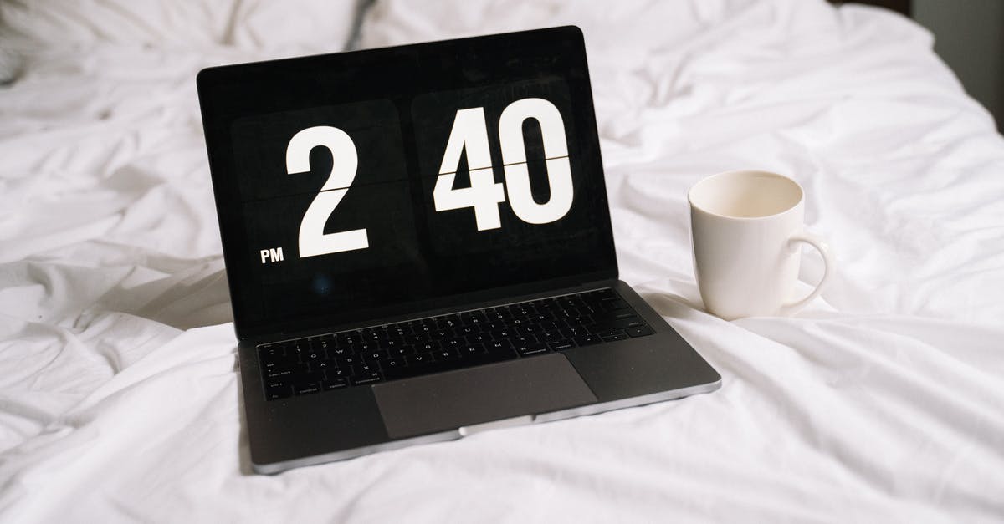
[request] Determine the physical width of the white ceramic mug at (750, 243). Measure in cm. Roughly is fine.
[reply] 10
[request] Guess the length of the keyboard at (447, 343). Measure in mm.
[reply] 255
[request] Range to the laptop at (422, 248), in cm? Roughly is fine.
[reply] 105
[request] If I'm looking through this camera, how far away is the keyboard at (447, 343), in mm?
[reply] 990
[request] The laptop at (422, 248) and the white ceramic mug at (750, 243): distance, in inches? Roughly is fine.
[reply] 9
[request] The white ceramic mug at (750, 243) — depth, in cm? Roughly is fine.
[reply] 98
